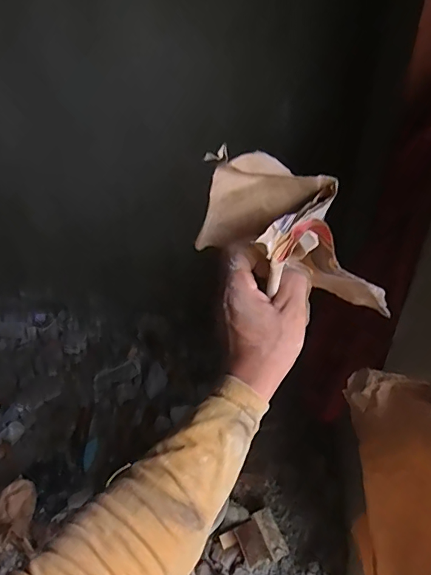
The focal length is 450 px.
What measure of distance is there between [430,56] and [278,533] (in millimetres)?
1165

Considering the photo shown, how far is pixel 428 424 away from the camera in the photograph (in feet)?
1.53

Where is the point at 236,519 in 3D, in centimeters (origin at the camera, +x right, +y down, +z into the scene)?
(5.7, 62.8, 121.9)

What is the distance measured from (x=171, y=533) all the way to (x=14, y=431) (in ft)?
4.77

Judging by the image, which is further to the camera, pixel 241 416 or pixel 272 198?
pixel 272 198

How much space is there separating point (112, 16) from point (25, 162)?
694 millimetres

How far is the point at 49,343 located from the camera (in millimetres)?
1810

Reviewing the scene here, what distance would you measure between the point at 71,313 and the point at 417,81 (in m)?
1.50

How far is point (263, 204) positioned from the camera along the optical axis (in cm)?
37.8

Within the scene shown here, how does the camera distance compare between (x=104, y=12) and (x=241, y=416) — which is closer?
(x=241, y=416)

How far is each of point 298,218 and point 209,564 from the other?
3.749 ft

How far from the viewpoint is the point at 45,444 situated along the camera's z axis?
1.55m

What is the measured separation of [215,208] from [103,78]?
1.46m

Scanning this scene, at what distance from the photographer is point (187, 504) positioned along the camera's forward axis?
31.6 centimetres

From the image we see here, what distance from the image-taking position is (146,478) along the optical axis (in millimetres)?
321

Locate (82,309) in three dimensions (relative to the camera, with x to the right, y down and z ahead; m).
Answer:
(-0.556, 0.090, 1.876)

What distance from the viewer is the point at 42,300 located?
1.98 m

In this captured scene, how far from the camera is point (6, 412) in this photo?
5.266ft

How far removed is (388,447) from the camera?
1.704ft

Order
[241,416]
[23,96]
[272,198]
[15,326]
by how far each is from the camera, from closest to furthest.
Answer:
1. [241,416]
2. [272,198]
3. [23,96]
4. [15,326]

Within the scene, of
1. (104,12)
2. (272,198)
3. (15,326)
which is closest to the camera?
(272,198)

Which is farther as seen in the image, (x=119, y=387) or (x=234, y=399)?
(x=119, y=387)

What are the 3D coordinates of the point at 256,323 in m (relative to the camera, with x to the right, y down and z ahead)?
(0.031, 0.027, 0.339)
